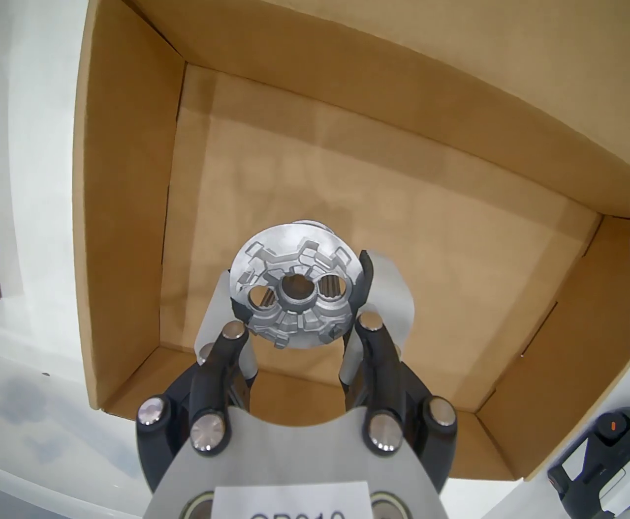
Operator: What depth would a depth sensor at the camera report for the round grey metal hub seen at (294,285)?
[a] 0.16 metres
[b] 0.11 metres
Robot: b
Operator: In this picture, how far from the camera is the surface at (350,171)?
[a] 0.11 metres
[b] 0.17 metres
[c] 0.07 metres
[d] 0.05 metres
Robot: b
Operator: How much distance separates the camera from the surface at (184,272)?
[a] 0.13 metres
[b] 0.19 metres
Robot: b
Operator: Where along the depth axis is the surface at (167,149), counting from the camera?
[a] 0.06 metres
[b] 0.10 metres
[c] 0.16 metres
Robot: c
